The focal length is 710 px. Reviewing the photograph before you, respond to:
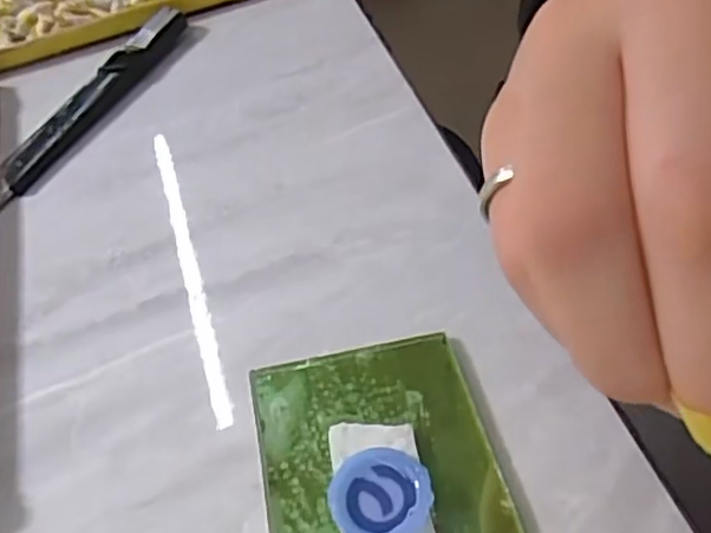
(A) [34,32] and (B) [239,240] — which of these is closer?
(B) [239,240]

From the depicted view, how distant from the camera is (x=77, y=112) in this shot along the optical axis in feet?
1.04

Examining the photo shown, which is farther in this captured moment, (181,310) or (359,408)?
(181,310)

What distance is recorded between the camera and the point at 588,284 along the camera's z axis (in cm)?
9.6

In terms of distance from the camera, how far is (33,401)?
0.24m

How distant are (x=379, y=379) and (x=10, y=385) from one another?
0.12 metres

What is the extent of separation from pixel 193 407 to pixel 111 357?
3.8cm

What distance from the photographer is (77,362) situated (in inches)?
9.65

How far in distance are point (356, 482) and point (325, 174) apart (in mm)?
134

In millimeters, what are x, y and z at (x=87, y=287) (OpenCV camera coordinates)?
(-98, 8, 266)

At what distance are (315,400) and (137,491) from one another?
0.06 m

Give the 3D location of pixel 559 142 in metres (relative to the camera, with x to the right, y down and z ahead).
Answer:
(0.028, -0.017, 0.098)

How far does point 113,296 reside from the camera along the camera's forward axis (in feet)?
0.86

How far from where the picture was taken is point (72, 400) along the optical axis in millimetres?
236

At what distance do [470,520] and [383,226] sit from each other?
0.12 m

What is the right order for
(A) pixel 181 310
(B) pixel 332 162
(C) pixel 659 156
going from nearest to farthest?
(C) pixel 659 156
(A) pixel 181 310
(B) pixel 332 162

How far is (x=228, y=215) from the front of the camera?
27.9 centimetres

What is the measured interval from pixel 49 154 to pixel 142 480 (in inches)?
6.31

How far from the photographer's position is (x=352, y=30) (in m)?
0.35

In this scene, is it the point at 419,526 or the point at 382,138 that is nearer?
the point at 419,526

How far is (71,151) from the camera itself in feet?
1.02

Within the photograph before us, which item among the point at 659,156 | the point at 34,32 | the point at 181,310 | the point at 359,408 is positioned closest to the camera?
the point at 659,156

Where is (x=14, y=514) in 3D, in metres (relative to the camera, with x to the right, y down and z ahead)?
(-0.100, 0.073, 0.212)
